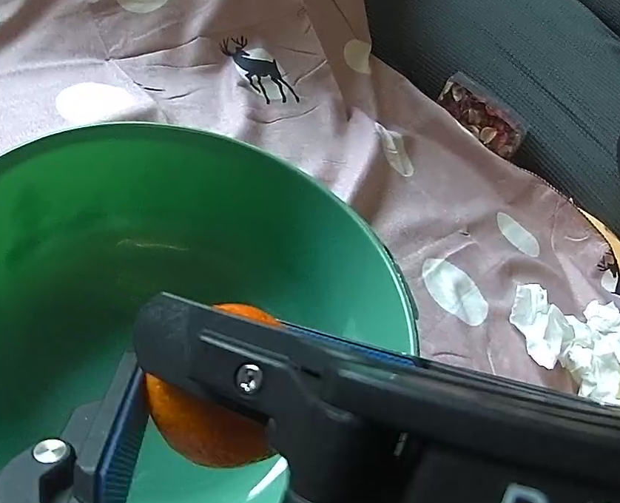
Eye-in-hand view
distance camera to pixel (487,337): 34 cm
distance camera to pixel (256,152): 23 cm
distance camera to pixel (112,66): 38 cm
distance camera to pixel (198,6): 44 cm
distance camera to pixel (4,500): 6 cm
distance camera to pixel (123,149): 22 cm
